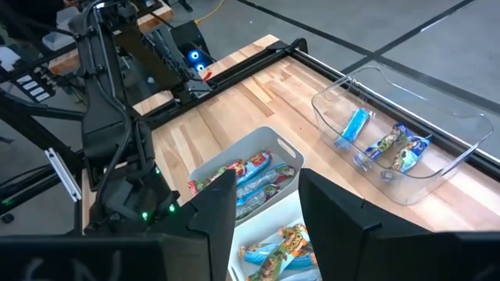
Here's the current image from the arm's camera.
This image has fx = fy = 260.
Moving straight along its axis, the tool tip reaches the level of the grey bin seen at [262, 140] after 408 millimeters.
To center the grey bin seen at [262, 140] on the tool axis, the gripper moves 18 millimeters to the right and 137 millimeters down.
